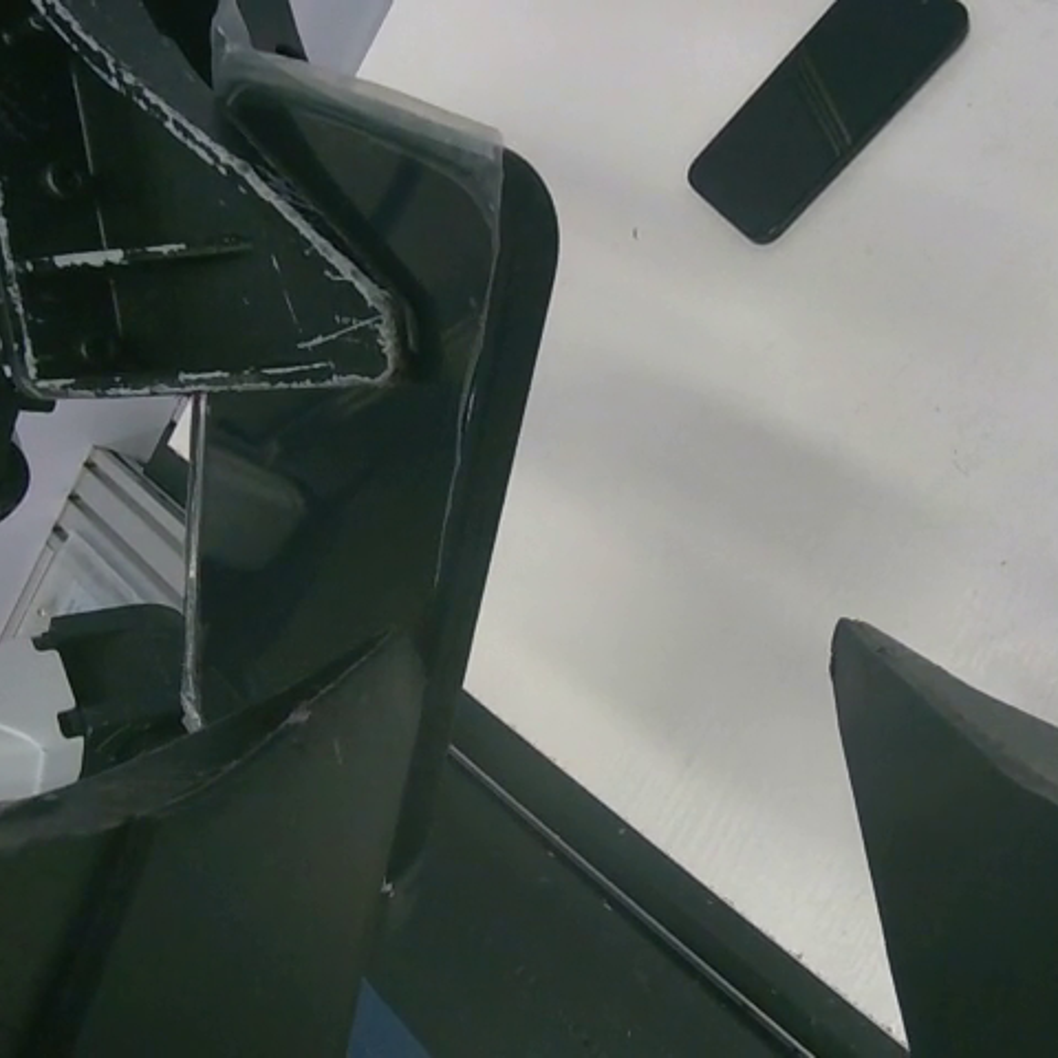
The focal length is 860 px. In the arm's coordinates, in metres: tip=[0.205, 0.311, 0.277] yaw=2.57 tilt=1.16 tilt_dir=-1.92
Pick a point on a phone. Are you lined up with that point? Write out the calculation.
Phone: at (867, 54)
Going straight down, the gripper lands at: (893, 699)
Offset right in the picture ≈ 0.010 m, after correcting for the viewing angle (in raw pixels, the point is left of the landing spot)
Offset up in the picture ≈ 0.320 m
Picture right, in the arm's axes = (cos(yaw), sin(yaw)) = (cos(2.57), sin(2.57)) = (-0.841, 0.541)
Picture up, in the arm's axes = (-sin(yaw), cos(yaw)) = (-0.541, -0.841)
Move = offset right * picture right + offset up * picture up = 0.010 * (-0.841, 0.541) + 0.320 * (-0.541, -0.841) = (-0.182, -0.264) m
Goal = tip + move = (0.205, 0.311) + (-0.182, -0.264) = (0.023, 0.047) m
Length of the move = sqrt((-0.182)^2 + (-0.264)^2) = 0.321 m
Lined up (within 0.02 m)? 0.321 >= 0.02, so no
